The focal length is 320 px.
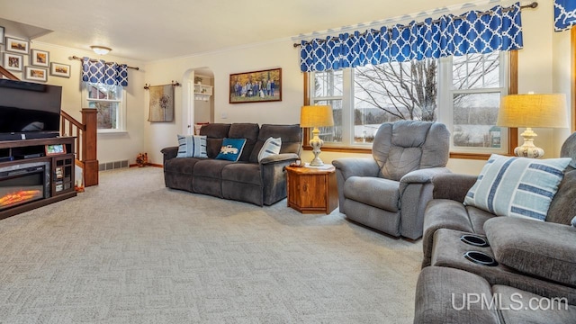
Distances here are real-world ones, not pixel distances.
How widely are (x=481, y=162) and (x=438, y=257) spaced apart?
2.80 meters

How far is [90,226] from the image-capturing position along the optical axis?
306 centimetres

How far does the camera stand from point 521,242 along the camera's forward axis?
3.65 ft

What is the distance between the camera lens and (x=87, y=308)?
170 centimetres

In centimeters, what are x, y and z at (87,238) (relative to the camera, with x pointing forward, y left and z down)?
(272, 170, 65)

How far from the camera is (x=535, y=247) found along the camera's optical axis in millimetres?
1079

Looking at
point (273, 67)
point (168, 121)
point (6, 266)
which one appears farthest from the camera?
point (168, 121)

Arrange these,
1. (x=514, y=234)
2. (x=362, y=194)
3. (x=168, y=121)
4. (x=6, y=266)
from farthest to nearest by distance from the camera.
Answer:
(x=168, y=121) → (x=362, y=194) → (x=6, y=266) → (x=514, y=234)

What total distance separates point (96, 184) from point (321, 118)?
374cm

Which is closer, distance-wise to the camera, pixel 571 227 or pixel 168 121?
pixel 571 227

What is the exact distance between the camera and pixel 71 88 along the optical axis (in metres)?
5.79

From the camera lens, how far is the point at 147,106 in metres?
7.04

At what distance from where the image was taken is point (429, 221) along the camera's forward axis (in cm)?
175

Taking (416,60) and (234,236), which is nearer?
(234,236)

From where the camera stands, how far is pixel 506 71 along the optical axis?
3.39 metres

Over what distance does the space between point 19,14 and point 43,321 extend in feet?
13.5

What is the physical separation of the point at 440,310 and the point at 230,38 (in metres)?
4.89

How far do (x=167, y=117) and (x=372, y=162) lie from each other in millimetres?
4770

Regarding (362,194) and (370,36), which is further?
(370,36)

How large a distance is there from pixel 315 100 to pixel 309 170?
61.0 inches

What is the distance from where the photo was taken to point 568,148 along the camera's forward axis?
1841mm

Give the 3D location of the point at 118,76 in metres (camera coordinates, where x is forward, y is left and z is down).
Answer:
(6.36, 3.37, -1.71)

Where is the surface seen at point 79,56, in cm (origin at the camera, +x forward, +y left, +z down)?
(587, 382, -194)
